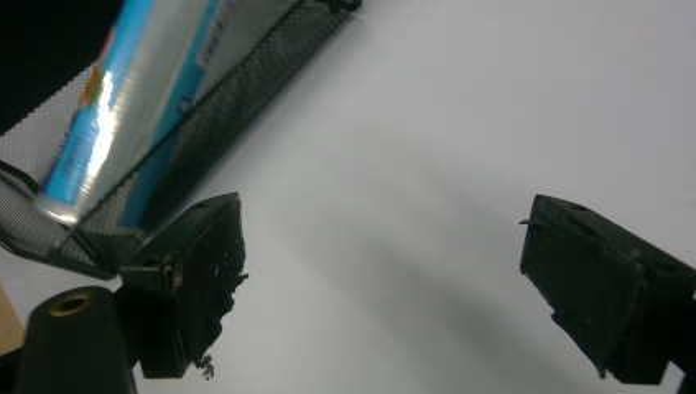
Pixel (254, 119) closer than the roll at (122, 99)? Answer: Nope.
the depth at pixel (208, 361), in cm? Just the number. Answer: 21.1
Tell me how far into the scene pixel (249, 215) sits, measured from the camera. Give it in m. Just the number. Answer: 0.253
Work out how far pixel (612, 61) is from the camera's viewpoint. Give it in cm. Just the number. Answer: 24.2
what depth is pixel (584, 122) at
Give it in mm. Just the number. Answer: 226
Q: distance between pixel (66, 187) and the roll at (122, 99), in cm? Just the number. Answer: 6.1
